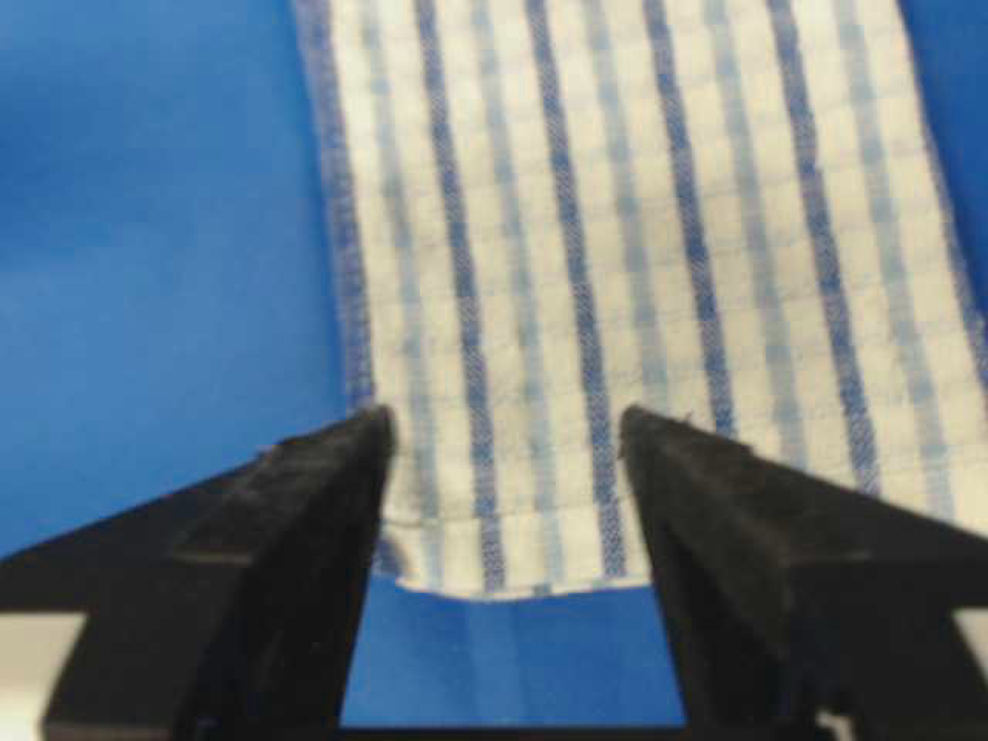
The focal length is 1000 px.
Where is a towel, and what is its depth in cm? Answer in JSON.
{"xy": [602, 207], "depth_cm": 23.1}
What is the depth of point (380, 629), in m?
0.23
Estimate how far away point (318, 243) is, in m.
0.25
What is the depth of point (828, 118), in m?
0.22
